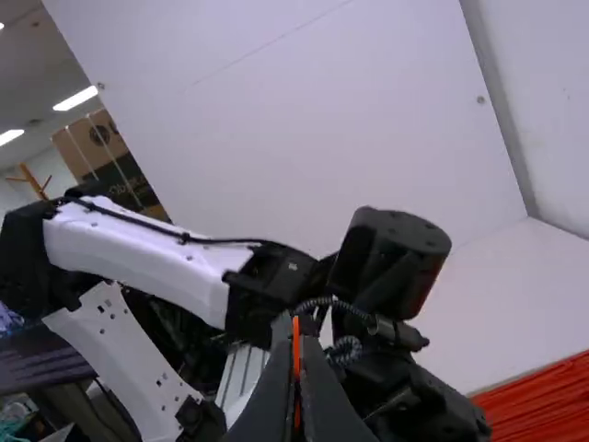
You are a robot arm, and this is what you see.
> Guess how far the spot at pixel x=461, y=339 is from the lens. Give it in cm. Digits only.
60.8
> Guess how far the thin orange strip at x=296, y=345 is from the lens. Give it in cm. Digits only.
8.6
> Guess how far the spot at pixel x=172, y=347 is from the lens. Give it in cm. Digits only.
206.4
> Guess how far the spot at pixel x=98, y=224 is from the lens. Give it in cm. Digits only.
30.8
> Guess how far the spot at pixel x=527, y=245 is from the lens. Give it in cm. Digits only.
76.1
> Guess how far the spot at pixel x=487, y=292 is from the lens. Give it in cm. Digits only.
68.6
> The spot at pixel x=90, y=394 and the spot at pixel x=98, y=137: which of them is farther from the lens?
spot at pixel x=98, y=137
